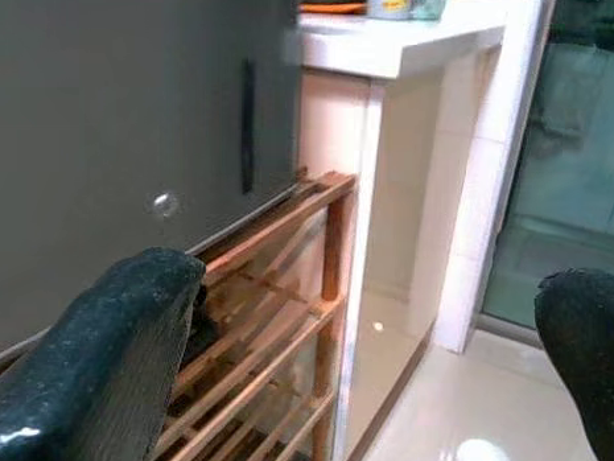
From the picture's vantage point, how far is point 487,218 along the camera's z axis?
115.9 centimetres

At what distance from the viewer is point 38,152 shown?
1.062 feet

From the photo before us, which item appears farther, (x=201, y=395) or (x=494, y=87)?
(x=494, y=87)

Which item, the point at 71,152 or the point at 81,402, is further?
the point at 71,152

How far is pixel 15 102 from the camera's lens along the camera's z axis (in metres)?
0.304

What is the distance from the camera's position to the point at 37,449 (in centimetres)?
5.6

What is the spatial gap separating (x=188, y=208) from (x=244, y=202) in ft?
0.280

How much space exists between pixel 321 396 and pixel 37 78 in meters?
0.651

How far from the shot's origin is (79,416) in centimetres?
5.9

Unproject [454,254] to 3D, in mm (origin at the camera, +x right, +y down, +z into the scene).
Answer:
(341, 55, 1226)

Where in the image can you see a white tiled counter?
(399, 44)

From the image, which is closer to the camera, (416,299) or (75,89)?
(75,89)

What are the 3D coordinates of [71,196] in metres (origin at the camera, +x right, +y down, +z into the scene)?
(-0.150, -0.022, 0.351)

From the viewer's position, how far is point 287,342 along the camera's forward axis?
0.714m

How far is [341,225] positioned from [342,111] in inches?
5.83

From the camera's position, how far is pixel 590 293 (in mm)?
84

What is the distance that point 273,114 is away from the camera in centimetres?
53.7

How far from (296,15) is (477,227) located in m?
0.781
